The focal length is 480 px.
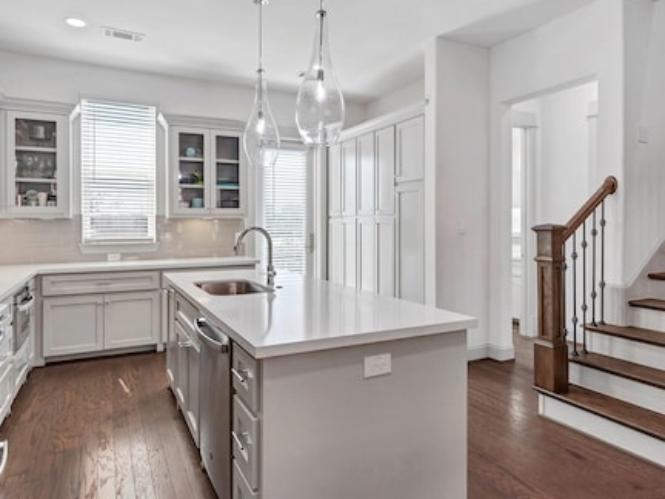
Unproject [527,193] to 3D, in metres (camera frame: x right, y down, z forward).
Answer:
(2.17, -0.64, 5.28)

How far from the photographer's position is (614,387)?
123 inches

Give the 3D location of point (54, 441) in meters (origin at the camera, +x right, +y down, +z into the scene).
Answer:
(-1.66, 1.14, 2.92)

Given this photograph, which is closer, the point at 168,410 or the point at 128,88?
the point at 168,410

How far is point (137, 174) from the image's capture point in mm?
4993

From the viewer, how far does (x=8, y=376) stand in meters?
3.08

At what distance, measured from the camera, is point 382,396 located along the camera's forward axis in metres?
1.89

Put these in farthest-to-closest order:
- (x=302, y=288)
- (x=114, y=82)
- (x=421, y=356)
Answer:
1. (x=114, y=82)
2. (x=302, y=288)
3. (x=421, y=356)

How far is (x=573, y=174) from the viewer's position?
16.6 feet

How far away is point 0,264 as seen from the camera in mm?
4521

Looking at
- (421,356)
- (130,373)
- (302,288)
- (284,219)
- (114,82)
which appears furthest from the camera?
(284,219)

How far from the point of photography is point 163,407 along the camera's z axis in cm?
341

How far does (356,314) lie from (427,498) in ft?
2.57

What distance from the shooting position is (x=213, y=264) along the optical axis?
4.91 m

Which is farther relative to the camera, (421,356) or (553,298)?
(553,298)

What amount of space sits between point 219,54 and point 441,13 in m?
2.15

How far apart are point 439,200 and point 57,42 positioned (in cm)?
375

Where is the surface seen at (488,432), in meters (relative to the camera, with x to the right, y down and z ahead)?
(0.97, 1.12, 3.02)

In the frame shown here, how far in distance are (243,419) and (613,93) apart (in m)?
3.34

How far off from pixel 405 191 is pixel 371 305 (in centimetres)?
263

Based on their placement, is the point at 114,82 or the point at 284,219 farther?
the point at 284,219

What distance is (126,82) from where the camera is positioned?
503cm

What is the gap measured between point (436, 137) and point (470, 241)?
3.30ft
